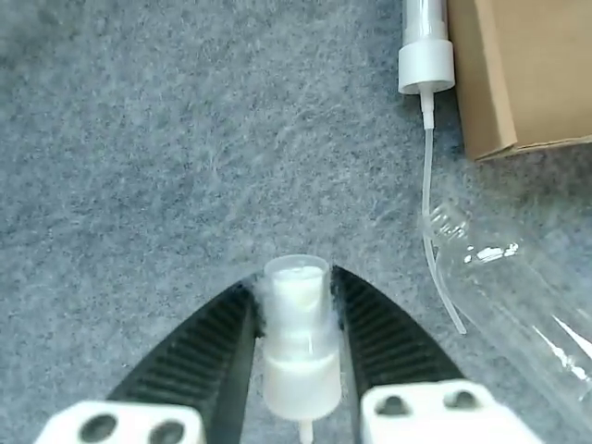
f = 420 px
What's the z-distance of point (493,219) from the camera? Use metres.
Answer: 0.186 metres
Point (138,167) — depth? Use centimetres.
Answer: 20.2 centimetres
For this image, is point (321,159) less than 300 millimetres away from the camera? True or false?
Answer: true
